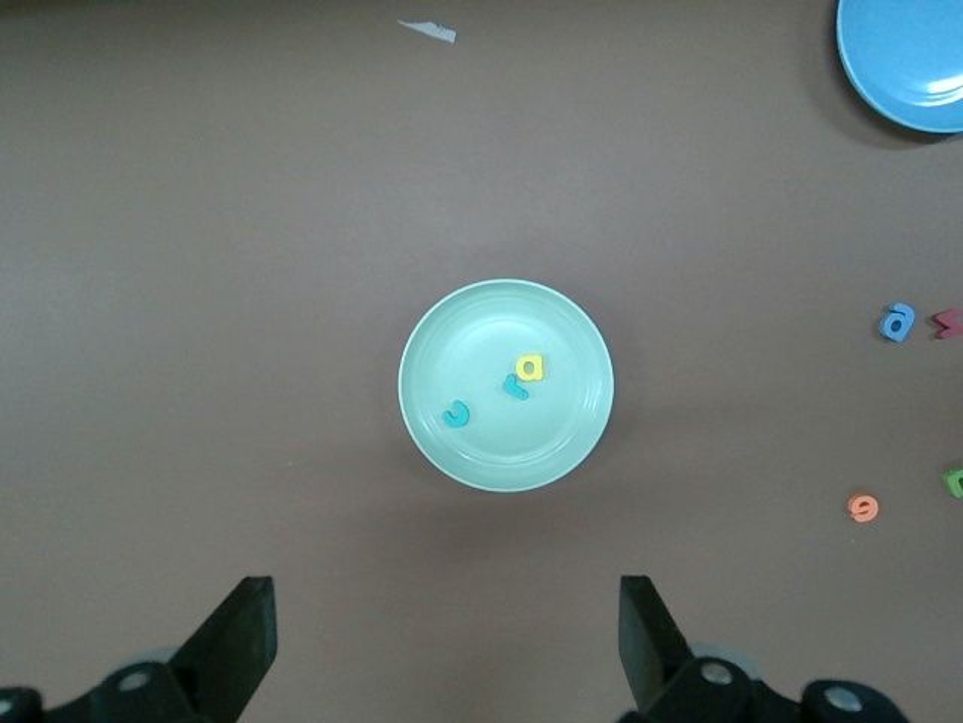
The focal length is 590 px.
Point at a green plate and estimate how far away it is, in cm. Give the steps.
Position in the image: (516, 443)
Edges: (430, 310), (580, 460)
Size in pixels = √((580 − 430)² + (460 − 310)²) = 212 px
True size ≈ 19.5 cm
Distance from the camera = focal length × true size / size in pixels = 590 × 19.5 / 212 = 54.3 cm
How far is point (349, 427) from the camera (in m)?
0.568
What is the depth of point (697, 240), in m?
0.543
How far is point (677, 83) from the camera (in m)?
0.529
